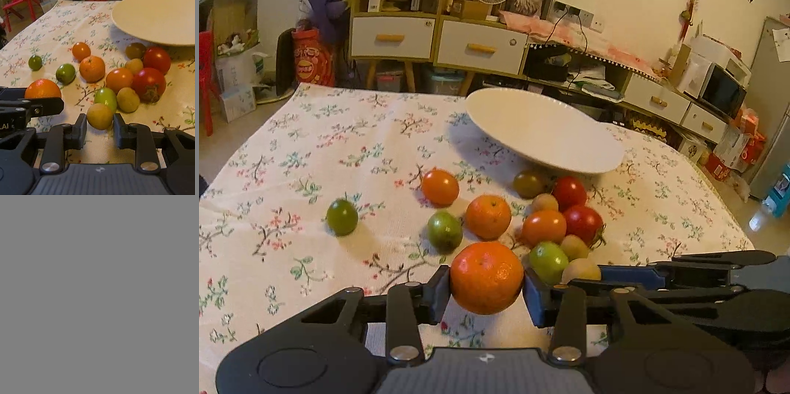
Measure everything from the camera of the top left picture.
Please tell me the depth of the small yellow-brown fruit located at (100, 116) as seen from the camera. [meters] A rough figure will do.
about 0.14 meters
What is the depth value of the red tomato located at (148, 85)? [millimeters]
about 174 millimeters
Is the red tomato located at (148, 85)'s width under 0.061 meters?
yes
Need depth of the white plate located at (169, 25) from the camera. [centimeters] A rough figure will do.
about 28 centimeters
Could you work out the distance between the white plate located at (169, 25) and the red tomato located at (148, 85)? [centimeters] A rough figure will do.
about 17 centimeters
